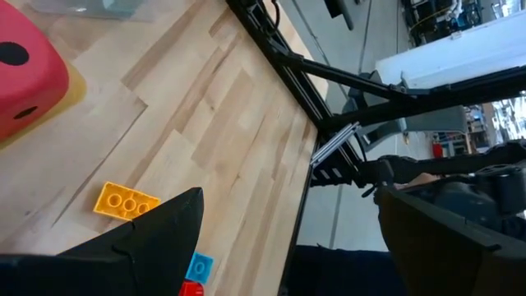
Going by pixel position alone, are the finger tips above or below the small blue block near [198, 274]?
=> above
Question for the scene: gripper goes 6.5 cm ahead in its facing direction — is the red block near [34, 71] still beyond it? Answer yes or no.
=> yes
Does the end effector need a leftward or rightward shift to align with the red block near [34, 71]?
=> left
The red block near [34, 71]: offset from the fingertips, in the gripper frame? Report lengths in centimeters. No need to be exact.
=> left: 17, up: 4, forward: 9
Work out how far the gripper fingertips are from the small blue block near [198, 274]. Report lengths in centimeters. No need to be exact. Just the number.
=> 28
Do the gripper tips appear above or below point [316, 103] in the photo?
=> below
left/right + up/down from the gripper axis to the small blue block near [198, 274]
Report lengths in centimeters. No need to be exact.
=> left: 9, down: 20
